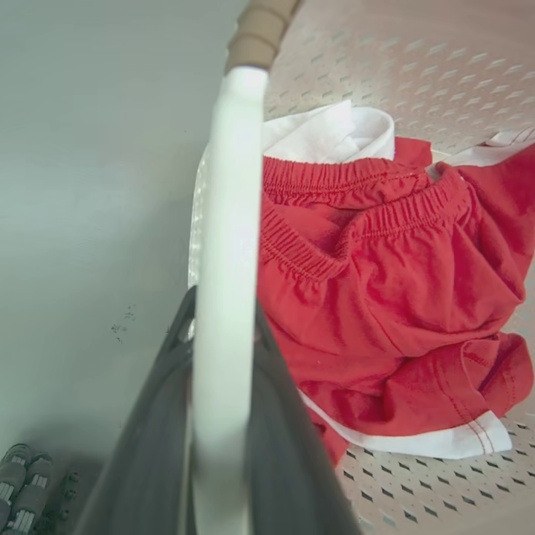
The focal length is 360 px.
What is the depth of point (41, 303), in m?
0.331
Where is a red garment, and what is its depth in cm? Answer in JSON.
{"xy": [396, 251], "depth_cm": 18.9}
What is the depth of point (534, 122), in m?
0.209
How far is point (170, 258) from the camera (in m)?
0.366
